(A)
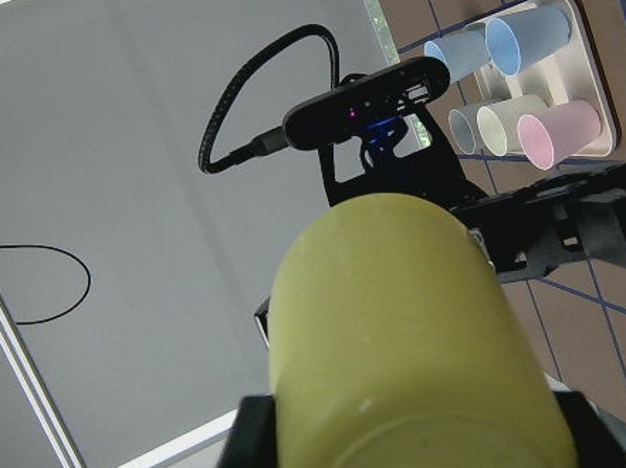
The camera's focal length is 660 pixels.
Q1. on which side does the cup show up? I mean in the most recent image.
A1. right

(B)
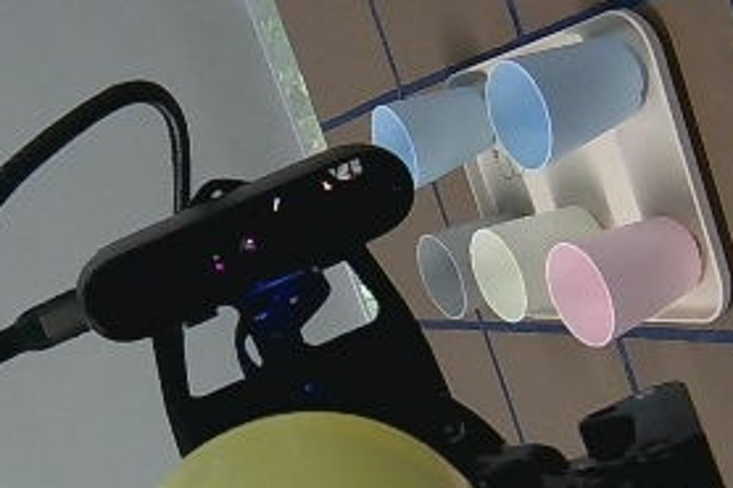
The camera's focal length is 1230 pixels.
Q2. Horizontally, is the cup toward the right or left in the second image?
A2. right

